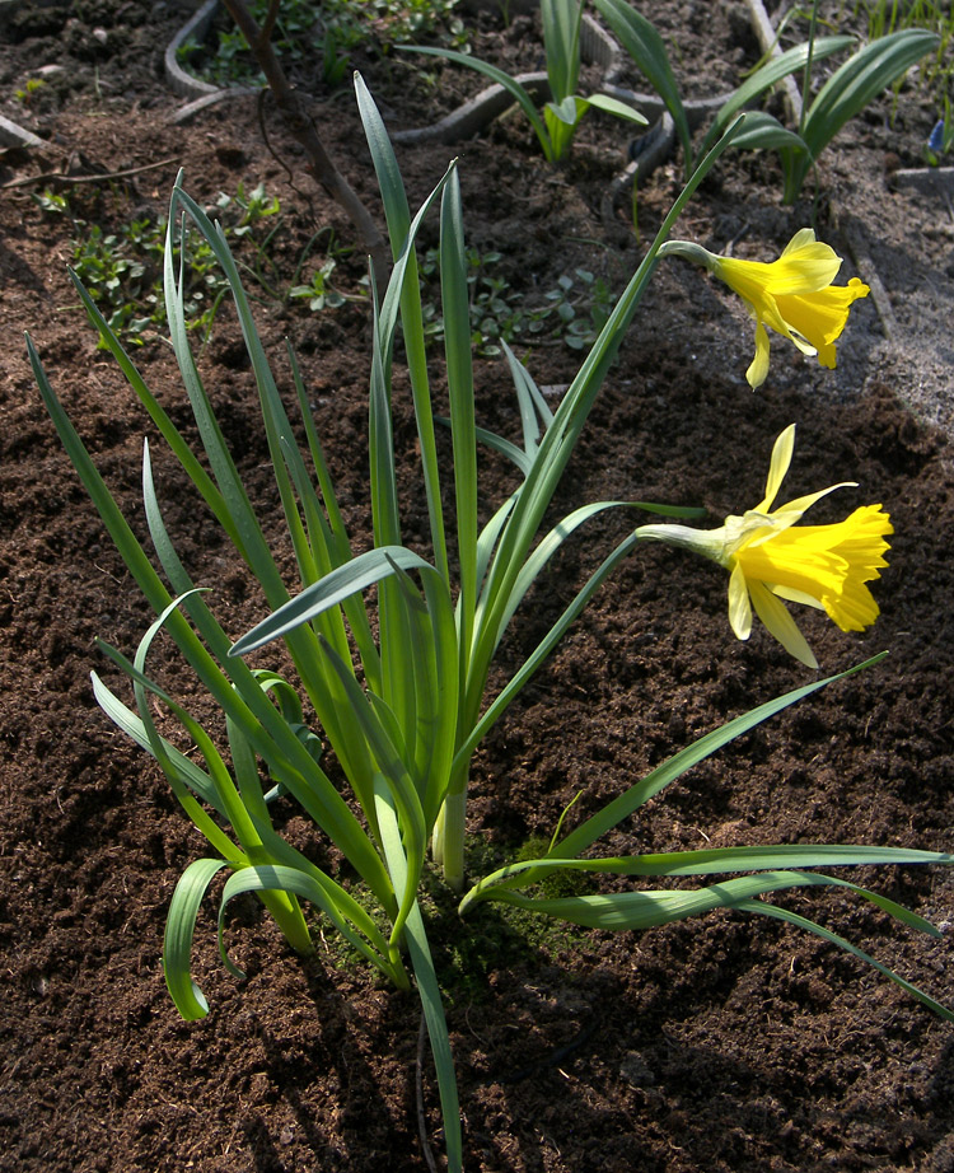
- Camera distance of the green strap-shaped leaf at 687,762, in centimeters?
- about 49.6 centimeters
